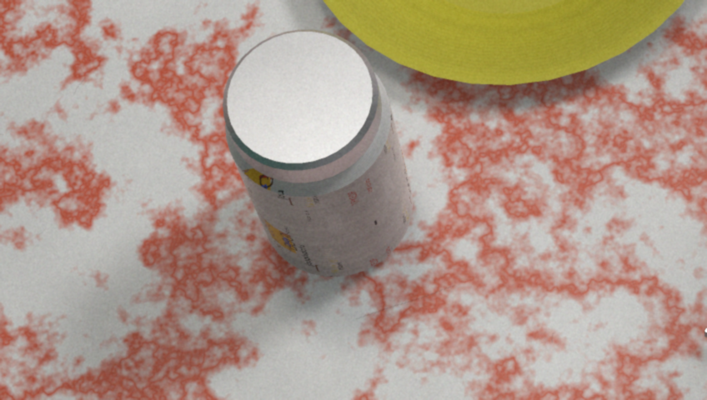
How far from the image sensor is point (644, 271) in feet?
2.58

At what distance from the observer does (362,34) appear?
82.8 cm

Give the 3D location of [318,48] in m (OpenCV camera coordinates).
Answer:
(-0.013, -0.056, 0.724)

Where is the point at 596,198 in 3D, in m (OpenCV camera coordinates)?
(0.099, -0.001, 0.802)

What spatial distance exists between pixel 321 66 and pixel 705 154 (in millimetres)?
179

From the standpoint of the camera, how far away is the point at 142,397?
793 millimetres

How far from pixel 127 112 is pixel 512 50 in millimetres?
168

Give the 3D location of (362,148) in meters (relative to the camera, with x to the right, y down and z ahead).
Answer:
(0.003, -0.019, 0.715)

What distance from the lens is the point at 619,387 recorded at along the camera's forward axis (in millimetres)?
769

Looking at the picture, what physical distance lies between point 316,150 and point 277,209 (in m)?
0.04

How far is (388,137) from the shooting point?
0.73 metres

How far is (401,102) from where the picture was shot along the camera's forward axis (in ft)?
2.73

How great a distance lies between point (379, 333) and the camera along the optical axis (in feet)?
2.60

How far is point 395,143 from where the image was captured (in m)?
0.75

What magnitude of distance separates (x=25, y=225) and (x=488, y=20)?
215 mm

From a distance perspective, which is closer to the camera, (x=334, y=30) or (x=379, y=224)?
(x=379, y=224)

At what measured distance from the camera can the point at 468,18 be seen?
836 mm

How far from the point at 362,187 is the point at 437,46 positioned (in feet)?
0.38

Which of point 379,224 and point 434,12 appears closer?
point 379,224
